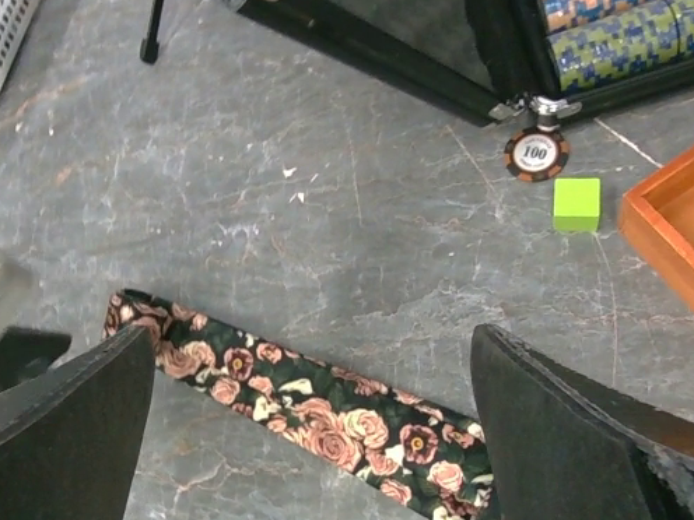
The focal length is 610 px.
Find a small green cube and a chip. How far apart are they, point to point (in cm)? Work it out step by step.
Small green cube: pixel (578, 190), depth ~ 35.3 cm
Chip: pixel (536, 148), depth ~ 39.4 cm
Gap in the image plane ~ 3.4 cm
Depth gap = 39.4 - 35.3 = 4.1 cm
Distance = sqrt(gap in the image plane**2 + depth gap**2) = sqrt(3.4**2 + 4.1**2) = 5.3 cm
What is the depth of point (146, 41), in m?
0.546
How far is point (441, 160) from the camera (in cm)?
41.9
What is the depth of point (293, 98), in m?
0.484
